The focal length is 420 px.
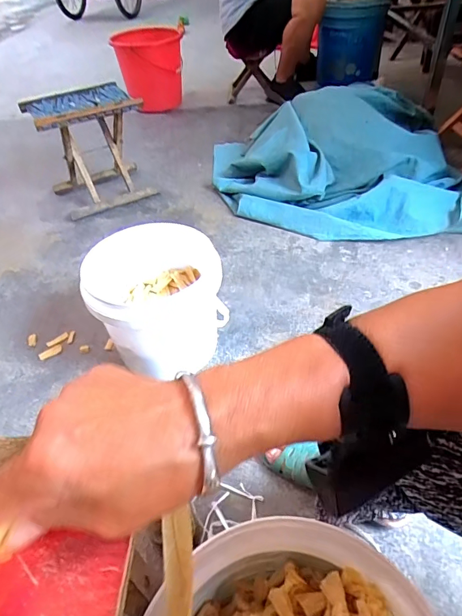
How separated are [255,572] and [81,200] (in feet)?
3.995

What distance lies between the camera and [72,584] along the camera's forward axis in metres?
0.202

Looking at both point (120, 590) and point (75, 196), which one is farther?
point (75, 196)

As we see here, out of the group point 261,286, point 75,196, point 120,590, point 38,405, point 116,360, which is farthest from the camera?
point 75,196

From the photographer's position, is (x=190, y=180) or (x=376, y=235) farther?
(x=190, y=180)

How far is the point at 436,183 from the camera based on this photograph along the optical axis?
1241mm

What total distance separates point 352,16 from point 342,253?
1.375 m

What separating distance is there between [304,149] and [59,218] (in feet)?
2.523

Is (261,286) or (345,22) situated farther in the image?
(345,22)

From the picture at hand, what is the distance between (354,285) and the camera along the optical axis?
101.1cm

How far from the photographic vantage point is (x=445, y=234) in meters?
1.135

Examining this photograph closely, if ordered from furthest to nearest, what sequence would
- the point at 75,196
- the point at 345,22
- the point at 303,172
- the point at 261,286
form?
the point at 345,22
the point at 75,196
the point at 303,172
the point at 261,286

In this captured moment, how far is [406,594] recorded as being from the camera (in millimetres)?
363

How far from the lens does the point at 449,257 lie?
1.060 metres

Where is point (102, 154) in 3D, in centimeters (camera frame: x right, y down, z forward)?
(-44.9, -53.6, 145.4)

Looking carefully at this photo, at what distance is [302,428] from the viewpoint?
19.9 centimetres

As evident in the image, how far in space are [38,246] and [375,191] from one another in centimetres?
96.1

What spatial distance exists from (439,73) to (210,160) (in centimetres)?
121.8

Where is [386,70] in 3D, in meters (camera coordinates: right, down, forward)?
(0.925, -1.413, 2.472)

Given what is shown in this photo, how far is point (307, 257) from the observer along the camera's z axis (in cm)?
110.7

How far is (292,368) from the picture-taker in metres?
0.208

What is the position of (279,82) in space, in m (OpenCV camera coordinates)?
(0.215, -0.986, 1.820)

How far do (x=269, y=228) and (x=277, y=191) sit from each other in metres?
0.110
